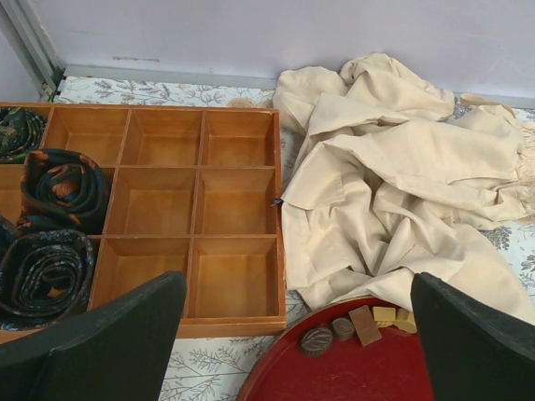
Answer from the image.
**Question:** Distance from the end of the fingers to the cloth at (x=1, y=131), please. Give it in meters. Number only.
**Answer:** 0.399

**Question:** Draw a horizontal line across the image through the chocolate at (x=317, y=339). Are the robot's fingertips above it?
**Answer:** yes

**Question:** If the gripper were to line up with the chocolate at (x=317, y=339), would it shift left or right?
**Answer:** right

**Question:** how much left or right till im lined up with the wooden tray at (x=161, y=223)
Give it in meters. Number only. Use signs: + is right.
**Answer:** -0.156

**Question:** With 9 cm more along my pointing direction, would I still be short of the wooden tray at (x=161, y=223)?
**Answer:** yes

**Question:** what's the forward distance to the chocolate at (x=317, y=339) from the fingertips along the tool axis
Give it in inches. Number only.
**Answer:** 3.3

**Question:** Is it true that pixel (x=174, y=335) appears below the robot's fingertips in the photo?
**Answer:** yes

